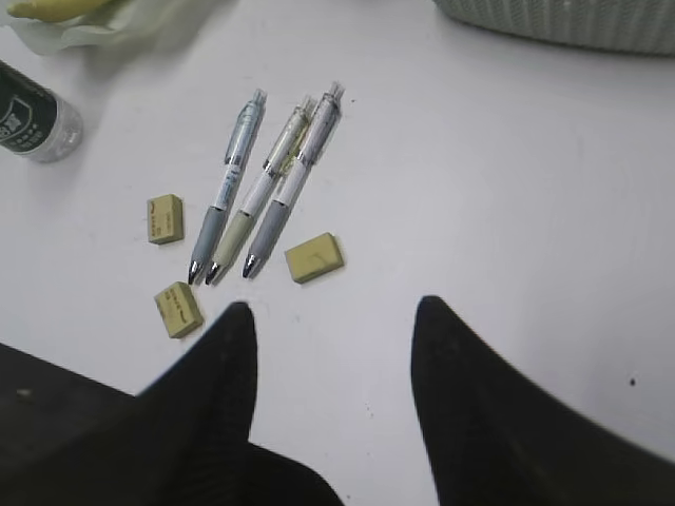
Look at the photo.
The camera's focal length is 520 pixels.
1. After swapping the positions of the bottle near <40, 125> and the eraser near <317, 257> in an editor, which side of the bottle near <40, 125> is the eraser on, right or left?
left
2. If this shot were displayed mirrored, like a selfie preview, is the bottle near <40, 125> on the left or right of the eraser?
right
